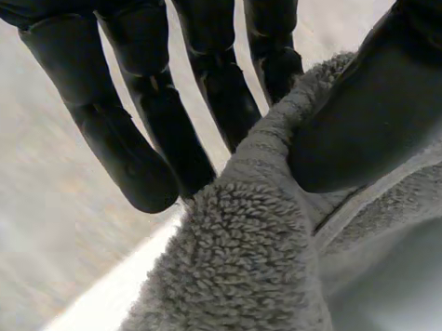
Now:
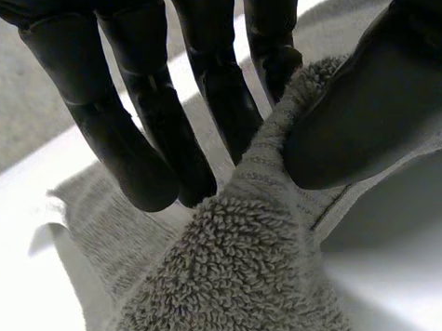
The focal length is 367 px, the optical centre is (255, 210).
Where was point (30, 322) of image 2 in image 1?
out of view
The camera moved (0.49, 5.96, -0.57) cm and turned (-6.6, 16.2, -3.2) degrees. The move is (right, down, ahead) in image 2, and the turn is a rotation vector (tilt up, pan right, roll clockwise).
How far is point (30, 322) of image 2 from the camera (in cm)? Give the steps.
Same point in image 1: out of view, so can't triangulate
Estimated depth ≈ 24.3 cm
